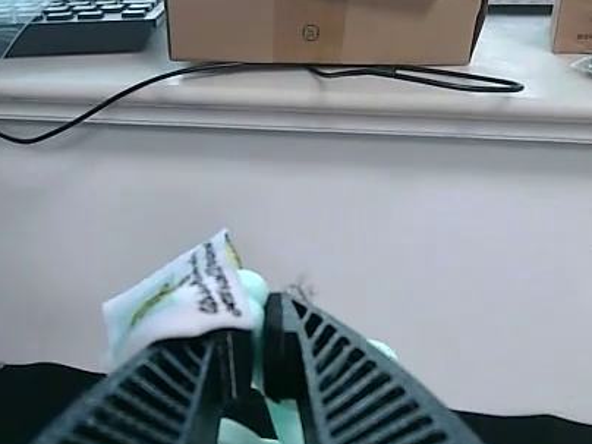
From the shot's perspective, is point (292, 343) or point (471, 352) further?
point (471, 352)

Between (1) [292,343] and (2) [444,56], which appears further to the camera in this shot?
(2) [444,56]

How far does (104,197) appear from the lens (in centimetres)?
40.4

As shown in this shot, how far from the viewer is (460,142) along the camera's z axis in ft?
1.156

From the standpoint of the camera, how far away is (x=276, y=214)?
0.404 metres

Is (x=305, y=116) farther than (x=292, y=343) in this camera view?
Yes

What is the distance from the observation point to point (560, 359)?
17.70 inches

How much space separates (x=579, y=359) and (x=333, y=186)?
0.210m

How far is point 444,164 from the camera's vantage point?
363 mm

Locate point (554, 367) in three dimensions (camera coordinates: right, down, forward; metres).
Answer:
(0.175, 0.098, 0.456)

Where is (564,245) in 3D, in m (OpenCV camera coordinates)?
(0.154, 0.013, 0.384)

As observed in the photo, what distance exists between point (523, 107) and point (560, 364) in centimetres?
21.1

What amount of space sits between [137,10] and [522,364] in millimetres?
340

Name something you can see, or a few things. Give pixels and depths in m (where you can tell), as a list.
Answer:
- keyboard (3, 12): 0.388 m
- white label (186, 287)

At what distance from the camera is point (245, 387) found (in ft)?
0.410

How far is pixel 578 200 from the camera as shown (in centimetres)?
36.4

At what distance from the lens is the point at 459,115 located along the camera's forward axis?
32.7cm

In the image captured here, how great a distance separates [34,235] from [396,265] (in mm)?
232
